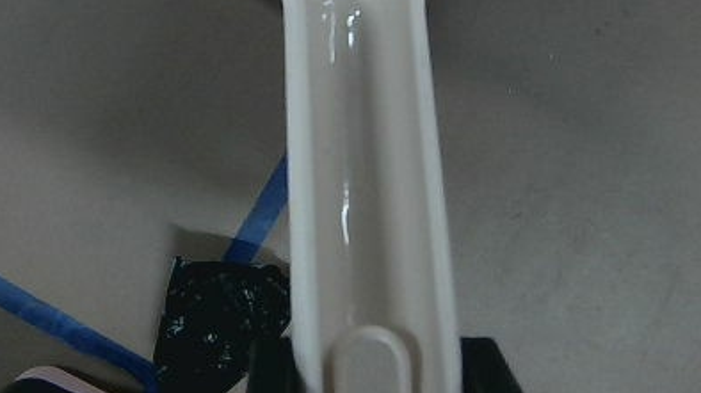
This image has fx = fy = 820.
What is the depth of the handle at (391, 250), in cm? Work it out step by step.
Actual span ≈ 2.8 cm
Edges: (292, 259), (446, 246)
Span in pixels = sqrt((446 - 292)^2 + (259 - 246)^2) = 155 px
Distance = focal length * actual span / span in pixels = 820 * 2.8 / 155 = 14.8 cm
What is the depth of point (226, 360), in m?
0.295
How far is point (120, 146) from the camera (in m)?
0.306
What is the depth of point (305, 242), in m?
0.143
